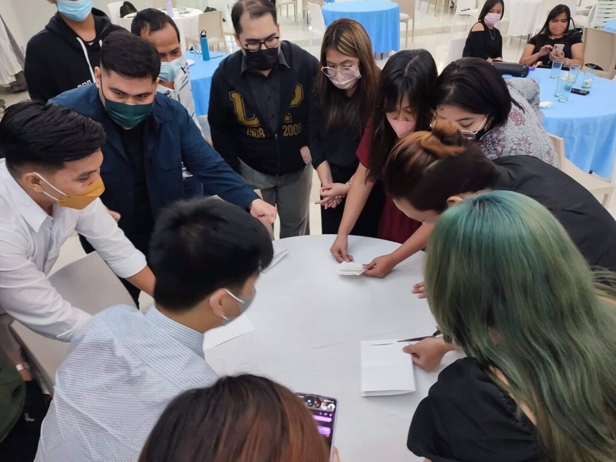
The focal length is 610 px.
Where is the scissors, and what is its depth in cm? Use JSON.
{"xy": [410, 339], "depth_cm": 152.8}
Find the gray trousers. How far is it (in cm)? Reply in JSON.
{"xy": [284, 197], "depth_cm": 245.5}
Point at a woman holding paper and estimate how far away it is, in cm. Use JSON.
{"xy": [376, 151], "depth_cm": 188.3}
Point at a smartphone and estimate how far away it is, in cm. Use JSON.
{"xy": [323, 415], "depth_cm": 131.6}
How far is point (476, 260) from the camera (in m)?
1.12
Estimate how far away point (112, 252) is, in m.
1.76
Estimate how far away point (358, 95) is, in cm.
206.0
